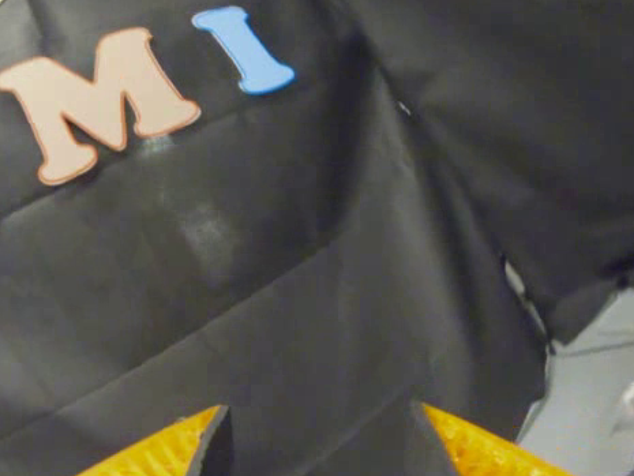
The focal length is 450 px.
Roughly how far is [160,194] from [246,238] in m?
0.182

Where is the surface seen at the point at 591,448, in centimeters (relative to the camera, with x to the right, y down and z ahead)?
(51.4, 45.5, 63.5)

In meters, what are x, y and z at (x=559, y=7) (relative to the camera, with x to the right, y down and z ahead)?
(0.504, -0.556, 0.714)

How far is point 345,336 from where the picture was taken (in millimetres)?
831

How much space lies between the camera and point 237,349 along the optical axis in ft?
2.413

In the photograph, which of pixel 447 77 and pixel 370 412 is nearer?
pixel 370 412

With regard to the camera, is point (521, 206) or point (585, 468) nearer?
point (585, 468)

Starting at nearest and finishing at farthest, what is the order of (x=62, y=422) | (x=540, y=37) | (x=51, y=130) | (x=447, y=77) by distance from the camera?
(x=62, y=422)
(x=51, y=130)
(x=540, y=37)
(x=447, y=77)

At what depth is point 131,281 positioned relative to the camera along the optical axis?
694 mm

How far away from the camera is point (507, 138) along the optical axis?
0.956m

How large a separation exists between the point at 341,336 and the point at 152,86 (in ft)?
2.220

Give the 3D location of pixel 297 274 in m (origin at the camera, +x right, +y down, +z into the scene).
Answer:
(-0.036, 0.079, 0.837)

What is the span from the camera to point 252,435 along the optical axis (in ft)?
2.246

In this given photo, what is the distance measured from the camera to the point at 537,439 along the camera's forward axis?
783 millimetres

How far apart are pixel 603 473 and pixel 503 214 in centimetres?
73.5

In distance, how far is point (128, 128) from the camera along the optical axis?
760 mm

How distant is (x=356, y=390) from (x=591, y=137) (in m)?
0.778

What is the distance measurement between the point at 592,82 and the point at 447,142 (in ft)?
1.349

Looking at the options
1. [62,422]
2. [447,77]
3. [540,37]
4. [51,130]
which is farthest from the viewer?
[447,77]

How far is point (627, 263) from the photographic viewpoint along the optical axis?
0.912m

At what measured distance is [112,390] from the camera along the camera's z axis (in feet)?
2.031

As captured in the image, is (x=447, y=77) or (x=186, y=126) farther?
(x=447, y=77)

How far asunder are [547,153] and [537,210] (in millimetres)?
171
